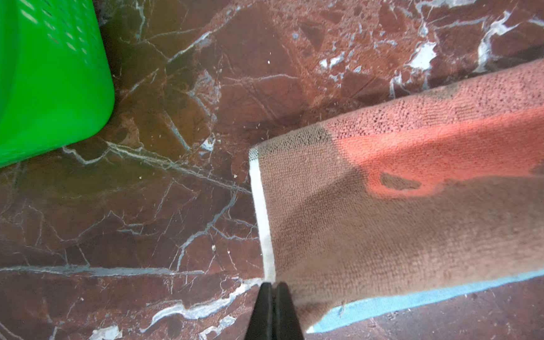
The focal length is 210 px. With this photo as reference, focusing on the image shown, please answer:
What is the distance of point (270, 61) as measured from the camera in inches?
6.62

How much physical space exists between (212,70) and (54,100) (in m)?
0.100

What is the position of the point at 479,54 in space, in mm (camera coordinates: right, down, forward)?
(147, -77, 148)

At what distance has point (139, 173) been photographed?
0.600 feet

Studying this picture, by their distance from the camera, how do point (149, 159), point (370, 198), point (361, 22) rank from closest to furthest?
1. point (370, 198)
2. point (361, 22)
3. point (149, 159)

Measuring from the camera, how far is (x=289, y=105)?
0.166 meters

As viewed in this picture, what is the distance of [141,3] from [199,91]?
3.43 inches

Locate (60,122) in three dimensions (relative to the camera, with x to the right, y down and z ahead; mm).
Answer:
(-137, -29, 141)

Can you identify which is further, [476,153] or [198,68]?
[198,68]

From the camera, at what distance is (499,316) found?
0.477 feet

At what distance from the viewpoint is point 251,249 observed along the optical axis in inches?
6.68

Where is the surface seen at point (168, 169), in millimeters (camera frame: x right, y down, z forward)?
(-87, 0, 179)

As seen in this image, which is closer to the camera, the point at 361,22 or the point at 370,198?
the point at 370,198

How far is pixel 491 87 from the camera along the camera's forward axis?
134 millimetres

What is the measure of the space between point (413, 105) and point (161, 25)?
203 mm

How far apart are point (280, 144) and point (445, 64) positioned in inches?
5.20

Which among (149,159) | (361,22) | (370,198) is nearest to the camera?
(370,198)

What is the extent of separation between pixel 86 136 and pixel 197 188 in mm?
96

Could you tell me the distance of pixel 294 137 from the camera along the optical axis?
14.5 centimetres

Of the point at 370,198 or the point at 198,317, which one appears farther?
the point at 198,317

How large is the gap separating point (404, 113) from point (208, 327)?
0.704 ft

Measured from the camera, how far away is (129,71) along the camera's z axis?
18.4 cm

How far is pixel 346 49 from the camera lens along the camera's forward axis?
160 mm
